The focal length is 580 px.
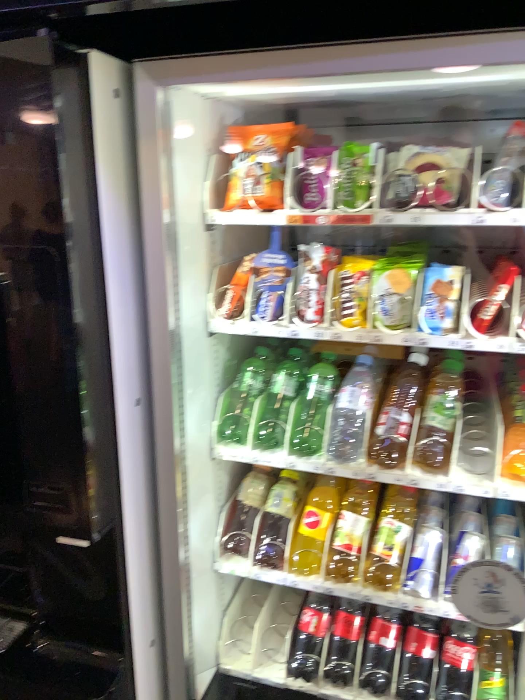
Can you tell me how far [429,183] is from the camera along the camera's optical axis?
0.83 m

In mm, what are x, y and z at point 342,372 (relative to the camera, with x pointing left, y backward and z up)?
(-203, -1470, -75)

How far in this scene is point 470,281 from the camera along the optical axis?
3.56 feet

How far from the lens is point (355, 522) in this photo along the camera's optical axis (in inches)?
48.6

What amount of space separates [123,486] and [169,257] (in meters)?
0.43

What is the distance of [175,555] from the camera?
44.0 inches

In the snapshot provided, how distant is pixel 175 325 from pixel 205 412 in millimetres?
217

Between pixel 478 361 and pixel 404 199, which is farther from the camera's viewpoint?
pixel 478 361

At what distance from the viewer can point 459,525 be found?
1267 millimetres

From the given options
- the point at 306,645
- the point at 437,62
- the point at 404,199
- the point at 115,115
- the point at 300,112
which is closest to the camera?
the point at 437,62

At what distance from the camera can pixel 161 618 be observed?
3.73 feet

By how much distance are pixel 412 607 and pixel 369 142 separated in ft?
3.12

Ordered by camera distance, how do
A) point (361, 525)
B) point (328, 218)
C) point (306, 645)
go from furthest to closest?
1. point (306, 645)
2. point (361, 525)
3. point (328, 218)

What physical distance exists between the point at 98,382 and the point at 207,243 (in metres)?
0.35

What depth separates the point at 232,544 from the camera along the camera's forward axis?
133 centimetres

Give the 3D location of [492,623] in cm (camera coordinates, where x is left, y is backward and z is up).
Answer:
(-38, -97, -47)

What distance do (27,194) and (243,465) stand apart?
2.50ft

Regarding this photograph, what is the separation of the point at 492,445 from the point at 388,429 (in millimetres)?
209

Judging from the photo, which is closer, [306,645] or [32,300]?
[32,300]

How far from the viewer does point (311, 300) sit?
1104 millimetres

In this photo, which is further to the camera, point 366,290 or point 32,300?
point 366,290

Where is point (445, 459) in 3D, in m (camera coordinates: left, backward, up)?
(-0.44, -1.38, -0.28)

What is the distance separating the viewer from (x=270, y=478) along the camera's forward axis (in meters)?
1.36
